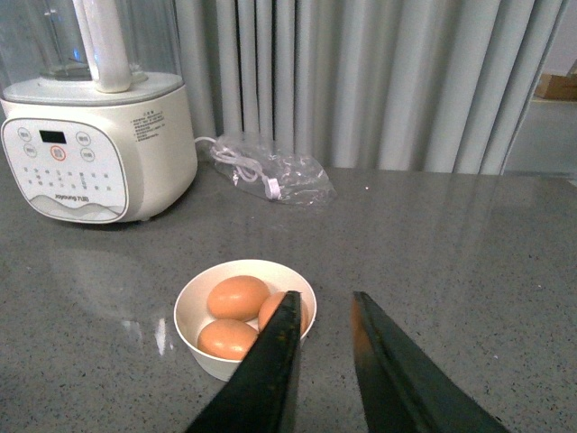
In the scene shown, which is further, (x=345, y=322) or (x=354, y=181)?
(x=354, y=181)

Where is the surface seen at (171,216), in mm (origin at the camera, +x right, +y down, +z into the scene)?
(-170, -7, 520)

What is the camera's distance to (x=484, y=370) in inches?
11.95

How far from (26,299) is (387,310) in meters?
0.371

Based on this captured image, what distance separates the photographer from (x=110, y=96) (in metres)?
0.404

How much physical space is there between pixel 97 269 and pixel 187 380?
199 millimetres

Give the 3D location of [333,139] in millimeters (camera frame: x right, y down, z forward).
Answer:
(86, -159, 699)

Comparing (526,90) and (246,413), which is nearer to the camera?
(246,413)

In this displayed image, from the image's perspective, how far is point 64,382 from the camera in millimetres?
288

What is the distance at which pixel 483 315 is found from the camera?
358 millimetres

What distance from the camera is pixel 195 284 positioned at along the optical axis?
32.4 centimetres

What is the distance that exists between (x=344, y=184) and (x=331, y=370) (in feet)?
1.254

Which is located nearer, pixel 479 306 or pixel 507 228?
pixel 479 306

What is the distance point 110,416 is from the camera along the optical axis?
0.265 metres

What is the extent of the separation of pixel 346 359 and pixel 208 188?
0.382 metres

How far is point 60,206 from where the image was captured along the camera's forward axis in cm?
44.8

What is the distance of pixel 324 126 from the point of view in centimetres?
69.2

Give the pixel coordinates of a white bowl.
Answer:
(194, 338)
